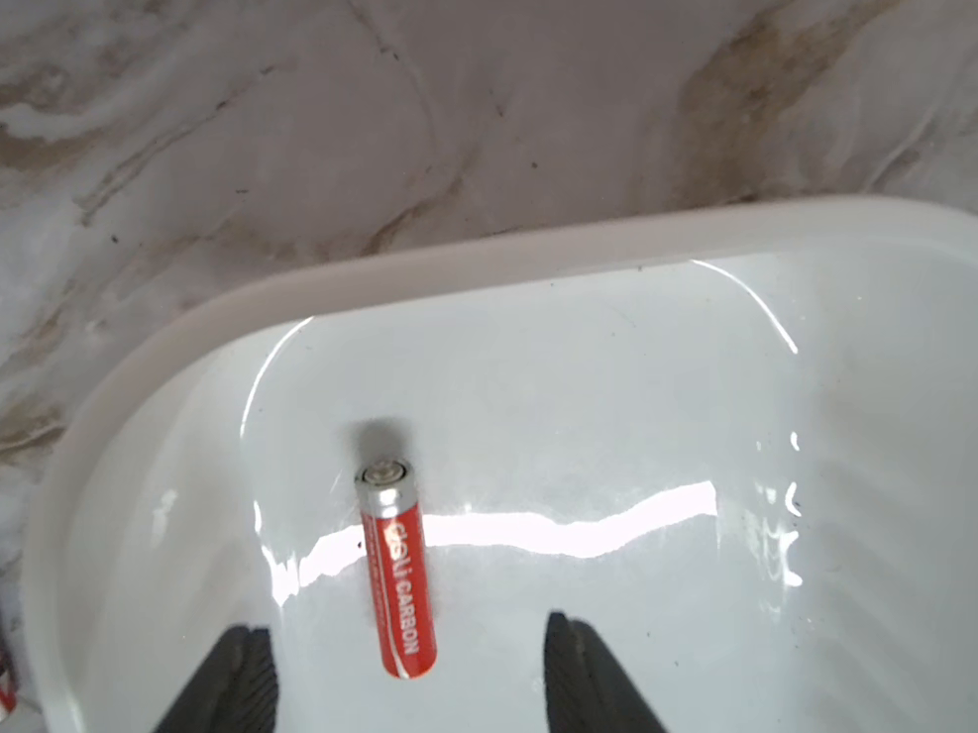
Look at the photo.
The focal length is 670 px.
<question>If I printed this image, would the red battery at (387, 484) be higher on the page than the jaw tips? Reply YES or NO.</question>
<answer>YES</answer>
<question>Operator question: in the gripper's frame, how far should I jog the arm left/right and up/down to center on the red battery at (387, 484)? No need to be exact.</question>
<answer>left 1 cm, then down 2 cm</answer>
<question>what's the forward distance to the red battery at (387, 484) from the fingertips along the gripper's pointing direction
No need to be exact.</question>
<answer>around 5 cm</answer>
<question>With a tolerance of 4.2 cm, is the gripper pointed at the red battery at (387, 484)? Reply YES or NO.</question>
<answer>YES</answer>
